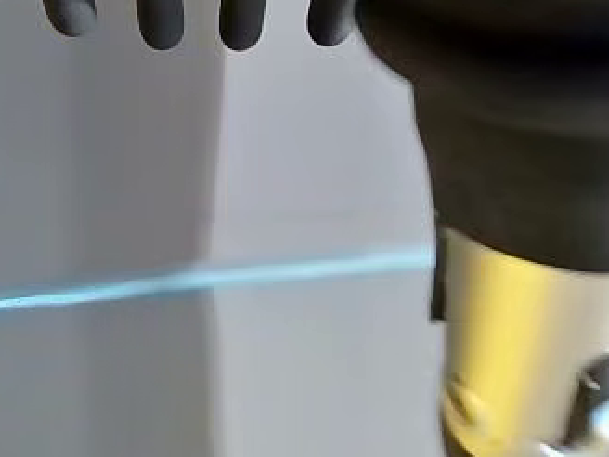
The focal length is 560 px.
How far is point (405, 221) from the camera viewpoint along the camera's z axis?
2.701ft

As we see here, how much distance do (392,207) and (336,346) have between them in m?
0.21

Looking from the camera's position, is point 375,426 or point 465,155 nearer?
point 465,155

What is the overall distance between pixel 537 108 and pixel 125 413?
71.3 cm

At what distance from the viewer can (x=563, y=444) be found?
0.16 metres

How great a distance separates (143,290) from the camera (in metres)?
0.69

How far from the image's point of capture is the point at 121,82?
0.62m

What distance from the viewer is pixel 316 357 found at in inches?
31.75

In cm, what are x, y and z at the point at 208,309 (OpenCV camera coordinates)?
(-12.5, 10.4, 72.7)

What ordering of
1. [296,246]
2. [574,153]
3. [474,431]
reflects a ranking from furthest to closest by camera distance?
[296,246]
[474,431]
[574,153]

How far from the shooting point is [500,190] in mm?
121

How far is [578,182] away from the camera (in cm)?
11.1

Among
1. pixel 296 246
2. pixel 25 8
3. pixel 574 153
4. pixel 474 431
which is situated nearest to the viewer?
pixel 574 153

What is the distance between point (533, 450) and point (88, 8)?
185 mm

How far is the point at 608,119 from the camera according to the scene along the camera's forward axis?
96 millimetres

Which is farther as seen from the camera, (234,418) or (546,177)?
(234,418)

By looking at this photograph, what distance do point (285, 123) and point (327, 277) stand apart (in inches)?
8.77

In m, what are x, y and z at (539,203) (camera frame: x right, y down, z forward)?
(0.046, -0.006, 0.119)

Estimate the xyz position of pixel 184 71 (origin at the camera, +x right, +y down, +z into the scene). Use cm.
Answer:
(-14.5, -19.3, 65.3)

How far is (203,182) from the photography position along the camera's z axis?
0.69 meters

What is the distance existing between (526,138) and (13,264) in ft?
2.09

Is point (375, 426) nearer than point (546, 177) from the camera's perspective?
No

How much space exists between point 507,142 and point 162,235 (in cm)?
61.2
